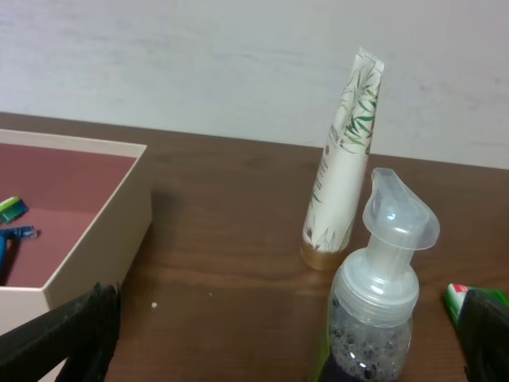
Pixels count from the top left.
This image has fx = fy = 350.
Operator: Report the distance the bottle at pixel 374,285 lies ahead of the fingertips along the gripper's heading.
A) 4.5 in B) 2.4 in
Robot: B
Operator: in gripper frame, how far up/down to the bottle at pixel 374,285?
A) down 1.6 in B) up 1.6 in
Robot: A
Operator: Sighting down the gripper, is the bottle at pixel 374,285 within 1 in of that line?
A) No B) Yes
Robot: A
